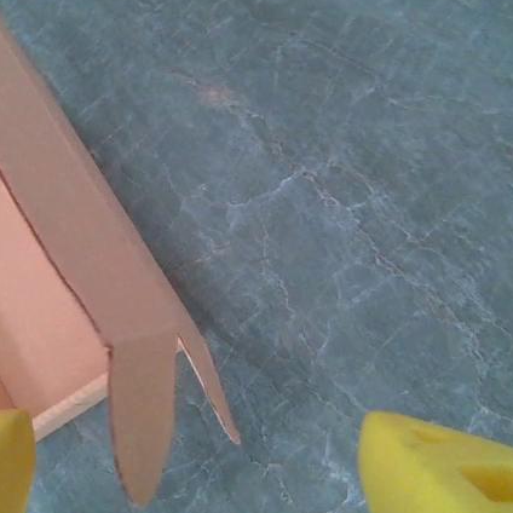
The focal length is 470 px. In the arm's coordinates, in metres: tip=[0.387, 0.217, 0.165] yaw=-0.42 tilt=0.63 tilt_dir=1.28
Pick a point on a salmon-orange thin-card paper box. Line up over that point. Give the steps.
Salmon-orange thin-card paper box: pixel (39, 301)
Spot straight below the gripper: (223, 375)
Offset right in the image: about -0.096 m
Offset up in the image: about 0.037 m
Image right, in the arm's axes = (cos(yaw), sin(yaw)) = (cos(-0.42), sin(-0.42)) = (0.913, -0.408)
Image up, in the arm's axes = (-sin(yaw), cos(yaw)) = (0.408, 0.913)
Move = offset right * image right + offset up * image up = -0.096 * (0.913, -0.408) + 0.037 * (0.408, 0.913) = (-0.073, 0.073) m
New position = tip + move = (0.387, 0.217) + (-0.073, 0.073) = (0.314, 0.290) m
Distance to move = sqrt((-0.073)^2 + 0.073^2) = 0.103 m
Lined up to begin with (within 0.02 m)? 0.103 >= 0.02, so no
